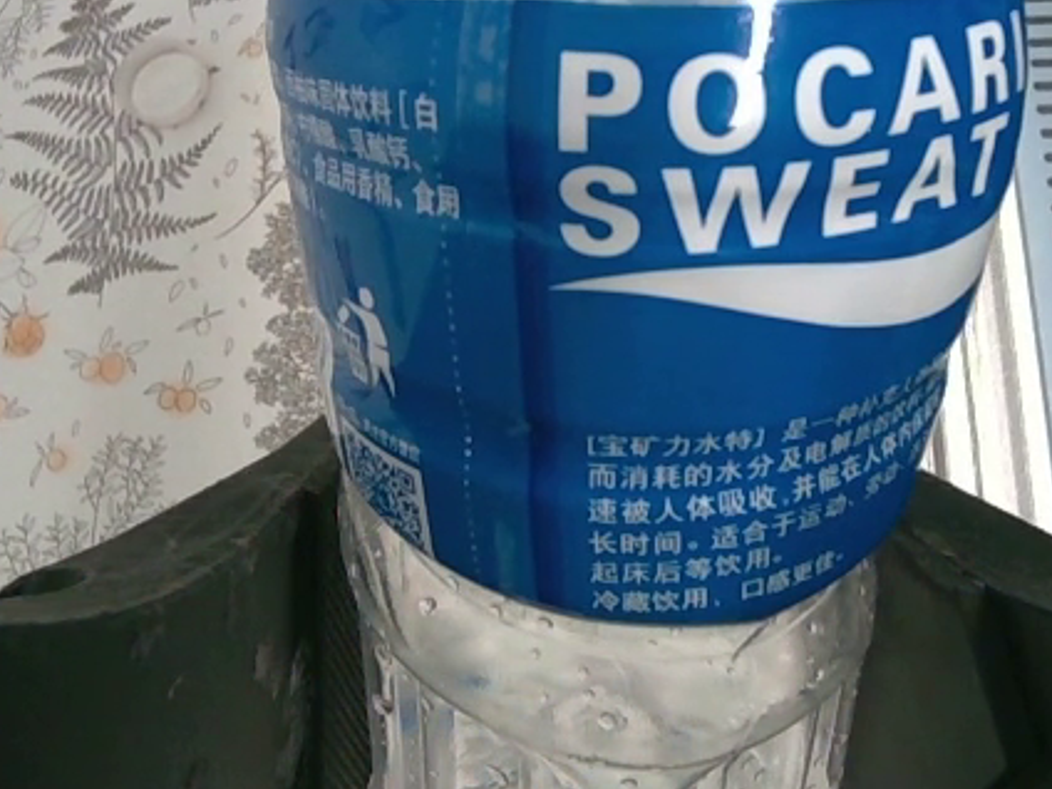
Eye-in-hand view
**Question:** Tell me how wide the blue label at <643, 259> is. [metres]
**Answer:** Around 0.052m across.

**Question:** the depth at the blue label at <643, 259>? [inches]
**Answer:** About 2.5in.

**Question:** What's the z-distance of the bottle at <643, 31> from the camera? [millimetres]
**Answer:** Looks like 60mm.

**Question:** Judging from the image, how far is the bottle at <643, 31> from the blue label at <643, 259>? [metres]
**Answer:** About 0.014m.

